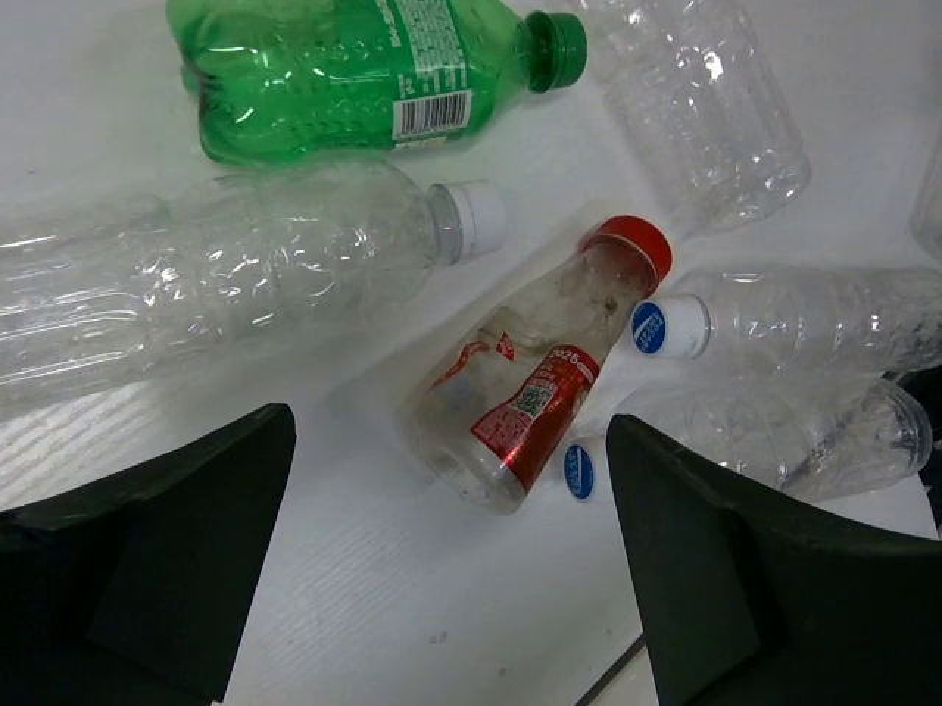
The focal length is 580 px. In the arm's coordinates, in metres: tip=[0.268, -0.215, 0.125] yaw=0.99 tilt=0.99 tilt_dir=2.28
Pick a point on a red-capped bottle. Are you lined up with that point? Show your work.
Red-capped bottle: pixel (495, 412)
Where the gripper would land, going straight down: (359, 407)
Gap right in the image ~ 0.038 m
Gap up in the image ~ 0.000 m
Image right, in the arm's axes = (cos(yaw), sin(yaw)) = (cos(0.99), sin(0.99)) = (0.549, 0.836)
Image up, in the arm's axes = (-sin(yaw), cos(yaw)) = (-0.836, 0.549)
Move = gap right * image right + gap up * image up = 0.038 * (0.549, 0.836) + 0.000 * (-0.836, 0.549) = (0.021, 0.032) m
Target = tip + move = (0.268, -0.215) + (0.021, 0.032) = (0.289, -0.183) m
Length of the move = sqrt(0.021**2 + 0.032**2) = 0.038 m
Lined up (within 0.02 m)? 0.038 >= 0.02, so no
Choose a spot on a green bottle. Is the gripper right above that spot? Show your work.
Green bottle: pixel (296, 80)
Where the gripper would land, going straight down: (359, 407)
Gap right in the image ~ -0.035 m
Gap up in the image ~ 0.110 m
Image right, in the arm's axes = (cos(yaw), sin(yaw)) = (cos(0.99), sin(0.99)) = (0.549, 0.836)
Image up, in the arm's axes = (-sin(yaw), cos(yaw)) = (-0.836, 0.549)
Move = gap right * image right + gap up * image up = -0.035 * (0.549, 0.836) + 0.110 * (-0.836, 0.549) = (-0.111, 0.031) m
Target = tip + move = (0.268, -0.215) + (-0.111, 0.031) = (0.157, -0.184) m
Length of the move = sqrt((-0.111)**2 + 0.031**2) = 0.115 m
Lined up (within 0.02 m)? 0.115 >= 0.02, so no
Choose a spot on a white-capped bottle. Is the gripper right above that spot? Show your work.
White-capped bottle: pixel (848, 319)
Where the gripper would land, going straight down: (359, 407)
Gap right in the image ~ 0.242 m
Gap up in the image ~ 0.047 m
Image right, in the arm's axes = (cos(yaw), sin(yaw)) = (cos(0.99), sin(0.99)) = (0.549, 0.836)
Image up, in the arm's axes = (-sin(yaw), cos(yaw)) = (-0.836, 0.549)
Move = gap right * image right + gap up * image up = 0.242 * (0.549, 0.836) + 0.047 * (-0.836, 0.549) = (0.094, 0.228) m
Target = tip + move = (0.268, -0.215) + (0.094, 0.228) = (0.362, 0.013) m
Length of the move = sqrt(0.094**2 + 0.228**2) = 0.247 m
Lined up (within 0.02 m)? 0.247 >= 0.02, so no
